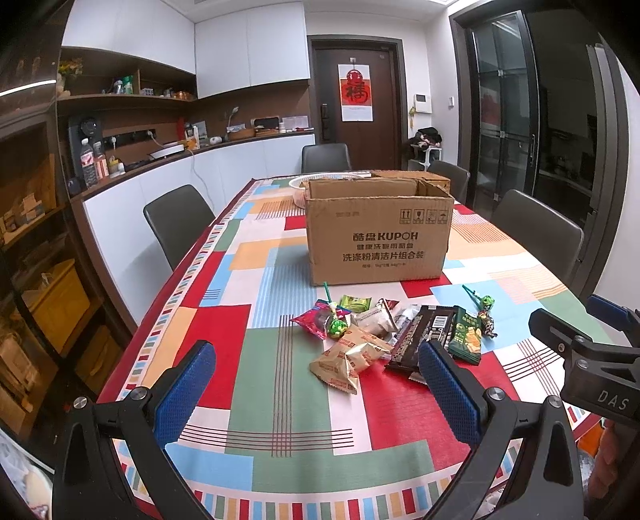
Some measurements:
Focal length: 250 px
Question: Identify the one closer to the camera: the spot at [337, 363] or the spot at [418, 141].
[a] the spot at [337, 363] [b] the spot at [418, 141]
Answer: a

Question: Please estimate how far the spot at [186, 376] lies from the spot at [418, 141].
[a] 1036 cm [b] 131 cm [c] 261 cm [d] 520 cm
Answer: c

Question: Let me check the distance from the spot at [337, 363] to the spot at [275, 396].
[a] 12 cm [b] 8 cm [c] 24 cm [d] 17 cm
Answer: b

